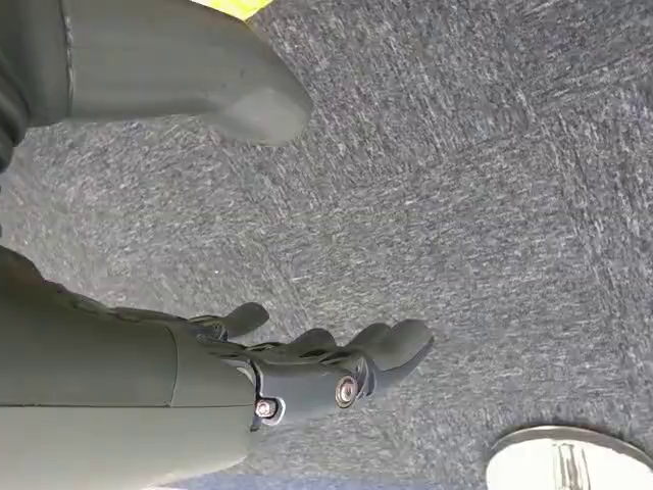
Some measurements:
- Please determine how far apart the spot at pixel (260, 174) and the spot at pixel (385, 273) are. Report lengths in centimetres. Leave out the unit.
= 25.3
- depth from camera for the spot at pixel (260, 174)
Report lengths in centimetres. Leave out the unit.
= 70.5
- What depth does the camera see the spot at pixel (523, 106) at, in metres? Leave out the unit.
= 0.518
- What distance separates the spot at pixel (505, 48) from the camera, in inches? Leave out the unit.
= 19.6
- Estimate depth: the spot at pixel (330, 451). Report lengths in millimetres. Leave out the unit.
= 948
